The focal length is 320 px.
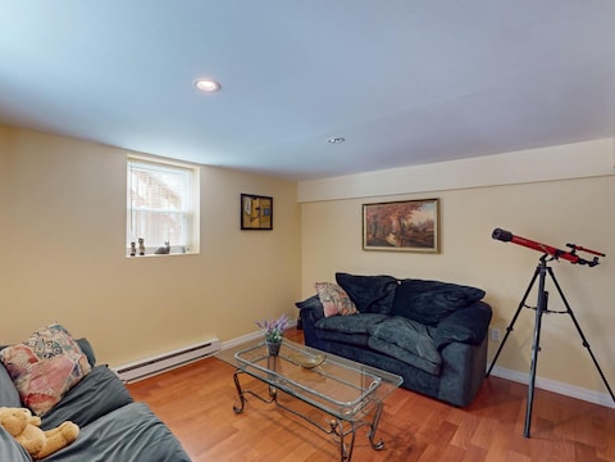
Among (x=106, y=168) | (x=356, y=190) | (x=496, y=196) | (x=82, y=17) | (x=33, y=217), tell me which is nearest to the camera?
(x=82, y=17)

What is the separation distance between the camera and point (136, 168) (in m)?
2.94

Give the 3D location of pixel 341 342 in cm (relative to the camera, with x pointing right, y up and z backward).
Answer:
(31, -109, -319)

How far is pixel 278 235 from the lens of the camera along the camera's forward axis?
4.37m

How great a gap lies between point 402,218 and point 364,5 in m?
2.89

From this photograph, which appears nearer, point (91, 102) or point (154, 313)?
point (91, 102)

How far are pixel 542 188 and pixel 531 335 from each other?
1.30m

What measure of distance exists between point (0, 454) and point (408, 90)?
7.07ft

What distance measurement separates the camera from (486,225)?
130 inches

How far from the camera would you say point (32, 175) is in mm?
2194

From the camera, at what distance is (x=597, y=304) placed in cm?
282

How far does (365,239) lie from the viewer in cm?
405

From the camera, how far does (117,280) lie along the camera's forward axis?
2.71 m

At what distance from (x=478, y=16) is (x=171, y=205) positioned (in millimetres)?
2953

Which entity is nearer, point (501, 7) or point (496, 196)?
point (501, 7)

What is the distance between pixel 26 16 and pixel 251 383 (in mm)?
2787

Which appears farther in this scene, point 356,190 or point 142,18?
point 356,190

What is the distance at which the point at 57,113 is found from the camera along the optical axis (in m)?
1.86

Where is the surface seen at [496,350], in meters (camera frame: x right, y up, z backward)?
(1.74, -1.12, -3.22)

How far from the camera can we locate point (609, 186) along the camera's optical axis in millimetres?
2791

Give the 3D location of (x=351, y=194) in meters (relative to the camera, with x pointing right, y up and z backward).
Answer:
(0.53, 0.46, -4.13)

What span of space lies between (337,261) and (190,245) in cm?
194

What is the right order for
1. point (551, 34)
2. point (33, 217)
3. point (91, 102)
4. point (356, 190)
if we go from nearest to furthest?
point (551, 34), point (91, 102), point (33, 217), point (356, 190)
